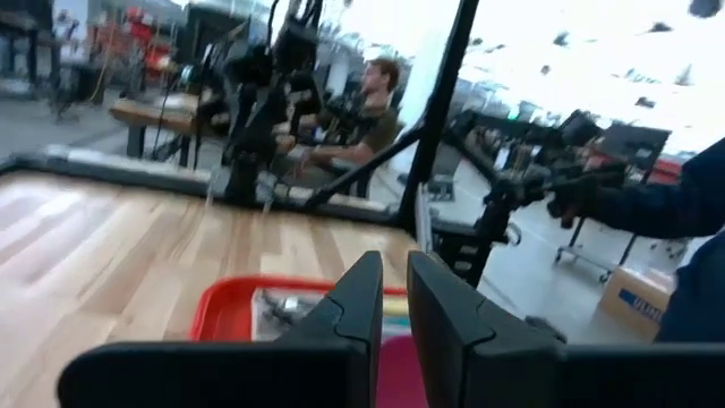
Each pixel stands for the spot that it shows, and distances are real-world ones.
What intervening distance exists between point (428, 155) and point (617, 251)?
422.2 cm

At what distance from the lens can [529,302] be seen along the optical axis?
2.676 meters

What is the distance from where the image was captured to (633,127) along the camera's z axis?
3.360 m

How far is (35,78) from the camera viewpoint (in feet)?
13.291

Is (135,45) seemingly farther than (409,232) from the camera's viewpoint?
Yes

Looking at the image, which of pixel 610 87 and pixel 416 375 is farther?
pixel 610 87

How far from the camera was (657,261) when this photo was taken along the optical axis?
145.34 inches

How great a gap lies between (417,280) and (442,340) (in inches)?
0.75

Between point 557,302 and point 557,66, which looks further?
point 557,66

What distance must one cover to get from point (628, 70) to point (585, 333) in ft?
10.655

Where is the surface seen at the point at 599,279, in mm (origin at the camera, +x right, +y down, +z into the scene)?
(2293, 702, 3549)

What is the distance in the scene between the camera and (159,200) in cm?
65.7

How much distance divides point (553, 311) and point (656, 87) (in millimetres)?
3127

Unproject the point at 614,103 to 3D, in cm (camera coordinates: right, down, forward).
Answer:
(285.3, -118.4, 414.9)

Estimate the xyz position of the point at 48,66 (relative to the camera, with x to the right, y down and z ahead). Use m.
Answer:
(-3.498, -1.558, 4.012)

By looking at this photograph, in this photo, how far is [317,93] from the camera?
21.18 inches

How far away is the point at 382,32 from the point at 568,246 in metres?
2.928

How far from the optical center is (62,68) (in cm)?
401.6

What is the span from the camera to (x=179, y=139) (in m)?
1.957

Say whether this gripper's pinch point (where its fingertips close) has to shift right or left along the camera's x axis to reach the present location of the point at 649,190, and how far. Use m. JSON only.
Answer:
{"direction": "right", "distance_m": 0.481}

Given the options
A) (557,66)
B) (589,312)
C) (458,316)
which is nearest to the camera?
(458,316)

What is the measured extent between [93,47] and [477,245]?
15.688 ft

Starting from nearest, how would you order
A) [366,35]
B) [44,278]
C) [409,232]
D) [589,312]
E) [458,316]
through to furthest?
[458,316] → [44,278] → [409,232] → [589,312] → [366,35]

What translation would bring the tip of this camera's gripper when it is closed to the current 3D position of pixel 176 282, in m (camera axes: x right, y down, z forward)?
(-0.234, 0.071, 0.324)

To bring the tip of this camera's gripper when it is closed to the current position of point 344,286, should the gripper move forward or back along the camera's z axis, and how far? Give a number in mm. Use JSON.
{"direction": "back", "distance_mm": 28}

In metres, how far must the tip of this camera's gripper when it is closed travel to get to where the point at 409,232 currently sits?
0.728

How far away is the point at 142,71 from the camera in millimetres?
3984
